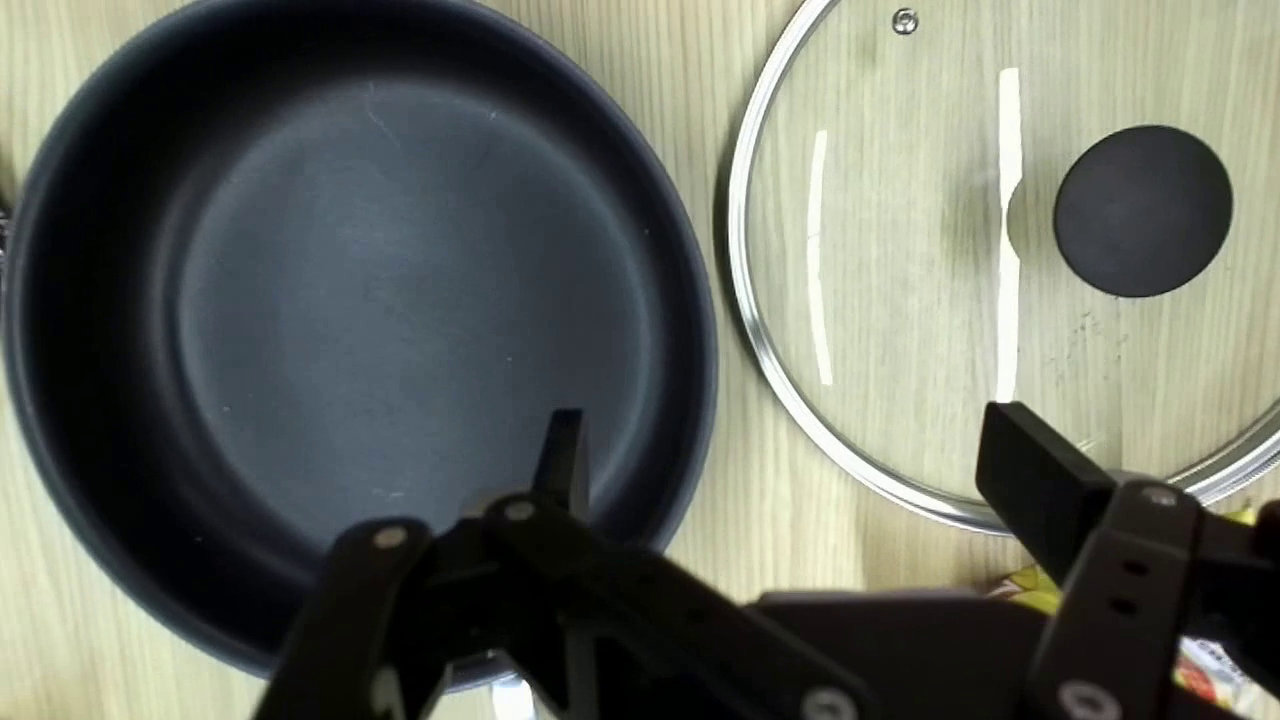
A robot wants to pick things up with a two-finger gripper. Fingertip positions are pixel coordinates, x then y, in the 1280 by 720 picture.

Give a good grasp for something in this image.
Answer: [[1092, 320], [1100, 106]]

